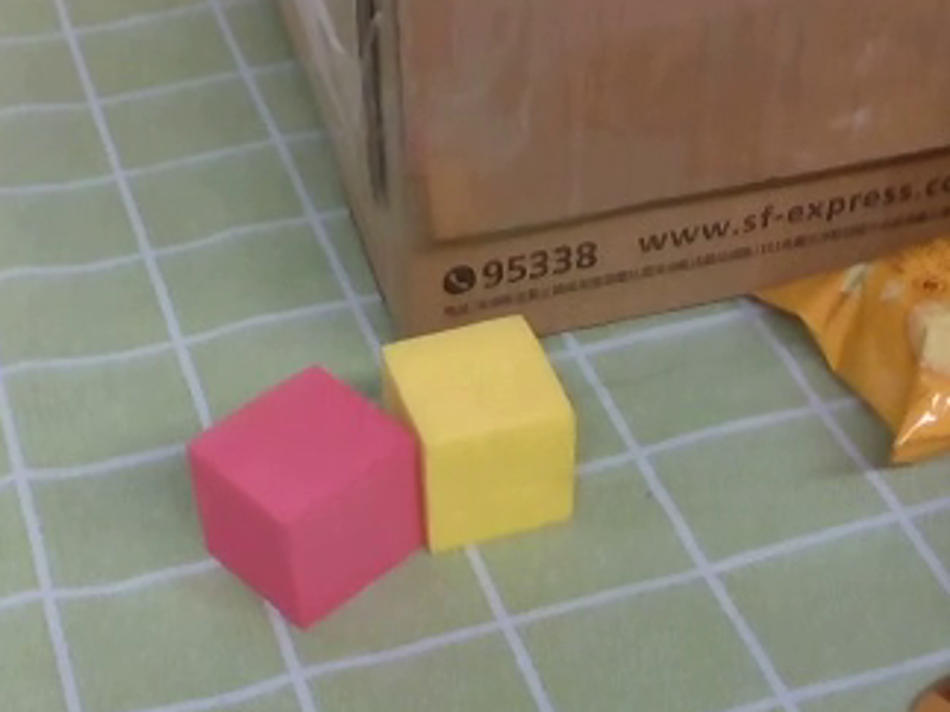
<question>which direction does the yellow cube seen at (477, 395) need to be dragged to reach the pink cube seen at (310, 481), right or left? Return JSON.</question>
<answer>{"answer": "left"}</answer>
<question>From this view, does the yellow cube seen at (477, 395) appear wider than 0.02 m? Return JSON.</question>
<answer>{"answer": true}</answer>
